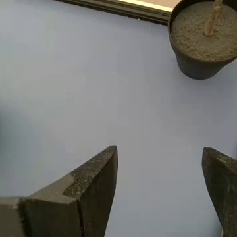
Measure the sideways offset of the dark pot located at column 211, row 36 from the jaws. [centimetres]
9.3 cm to the right

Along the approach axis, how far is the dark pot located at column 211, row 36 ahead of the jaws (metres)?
0.244 m

